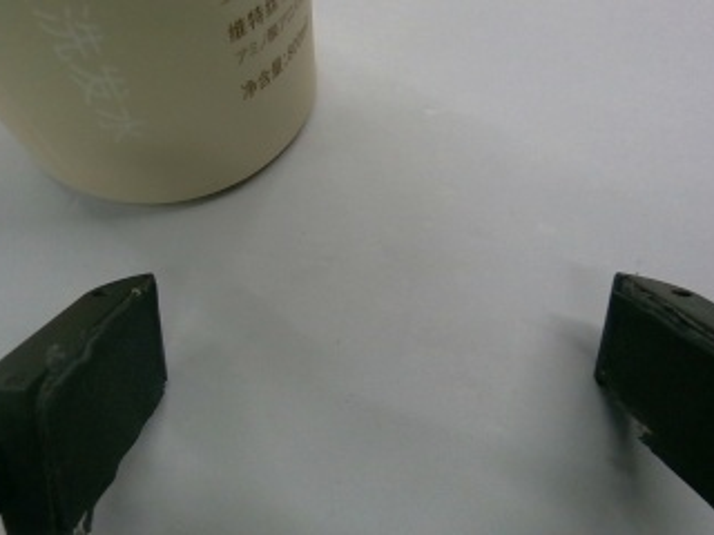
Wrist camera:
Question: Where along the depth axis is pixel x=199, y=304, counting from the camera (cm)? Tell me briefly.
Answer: Roughly 10.5 cm from the viewpoint.

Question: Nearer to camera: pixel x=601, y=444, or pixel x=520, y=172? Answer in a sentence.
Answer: Pixel x=601, y=444 is the nearer one.

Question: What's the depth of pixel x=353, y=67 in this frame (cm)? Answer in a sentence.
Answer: It's roughly 13.8 cm from the lens.

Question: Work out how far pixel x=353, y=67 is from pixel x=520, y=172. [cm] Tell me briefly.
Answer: Somewhere around 5.5 cm.

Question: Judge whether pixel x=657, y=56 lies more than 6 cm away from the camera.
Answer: Yes

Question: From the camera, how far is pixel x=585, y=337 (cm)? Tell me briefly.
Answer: 10.5 cm.

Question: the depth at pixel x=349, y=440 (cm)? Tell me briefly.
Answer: Approximately 9.4 cm.

